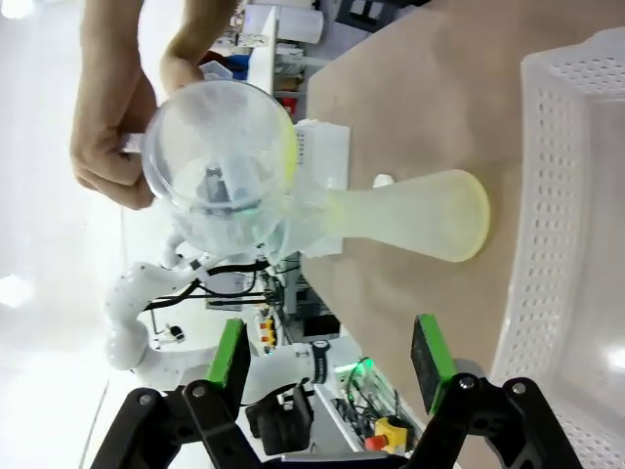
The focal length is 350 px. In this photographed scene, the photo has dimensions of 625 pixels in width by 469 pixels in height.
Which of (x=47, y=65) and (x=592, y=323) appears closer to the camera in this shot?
(x=592, y=323)

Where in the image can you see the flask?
[410,215]

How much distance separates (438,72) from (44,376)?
15.751ft

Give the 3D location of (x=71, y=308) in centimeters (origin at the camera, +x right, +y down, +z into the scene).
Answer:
(-317.5, 89.4, 379.8)

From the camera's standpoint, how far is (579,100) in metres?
0.208

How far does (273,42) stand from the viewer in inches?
61.06

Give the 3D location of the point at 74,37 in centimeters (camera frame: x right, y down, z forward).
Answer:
(-299.4, -251.9, 315.2)

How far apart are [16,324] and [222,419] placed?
548.3cm

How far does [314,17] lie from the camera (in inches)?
122.29

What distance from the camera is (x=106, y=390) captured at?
3264 millimetres

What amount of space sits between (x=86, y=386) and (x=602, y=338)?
176.26 inches

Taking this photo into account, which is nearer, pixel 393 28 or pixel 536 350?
pixel 536 350

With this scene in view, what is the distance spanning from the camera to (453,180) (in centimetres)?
34.9

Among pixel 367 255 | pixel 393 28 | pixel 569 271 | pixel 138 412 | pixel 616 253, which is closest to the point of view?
pixel 138 412

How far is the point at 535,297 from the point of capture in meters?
0.229

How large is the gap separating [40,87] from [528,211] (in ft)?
16.303

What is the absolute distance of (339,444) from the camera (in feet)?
3.277

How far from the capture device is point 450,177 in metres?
0.355
